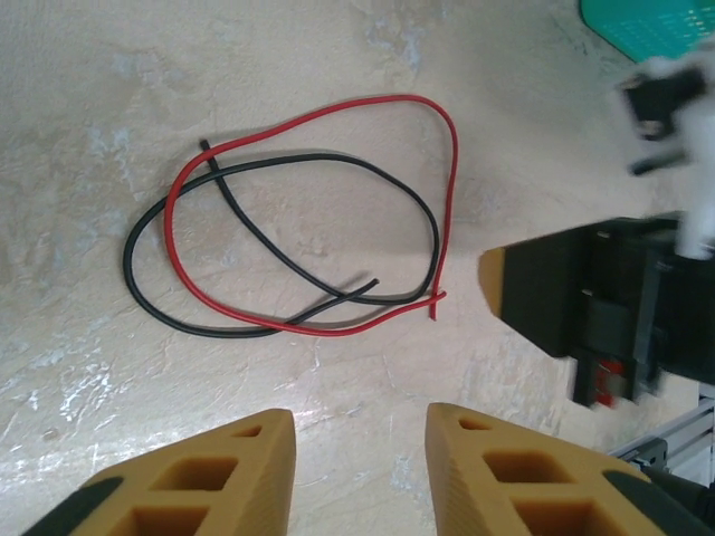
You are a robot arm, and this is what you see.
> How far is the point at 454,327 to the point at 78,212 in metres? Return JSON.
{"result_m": 0.218}
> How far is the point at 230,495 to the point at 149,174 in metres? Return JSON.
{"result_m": 0.146}
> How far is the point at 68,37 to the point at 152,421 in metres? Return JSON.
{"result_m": 0.148}
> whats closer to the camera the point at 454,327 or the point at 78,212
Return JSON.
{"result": "point at 78,212"}
